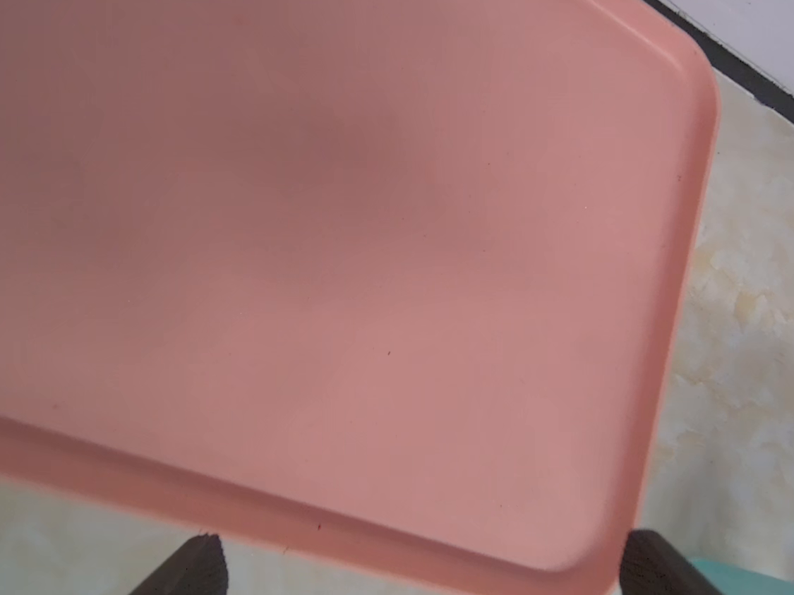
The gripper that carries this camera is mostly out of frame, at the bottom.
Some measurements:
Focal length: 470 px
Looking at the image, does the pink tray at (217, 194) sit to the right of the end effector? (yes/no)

no

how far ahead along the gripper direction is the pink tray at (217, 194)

11.4cm along the approach axis.

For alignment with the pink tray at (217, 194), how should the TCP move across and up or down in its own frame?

Move the gripper 7.4cm left and 3.9cm up.

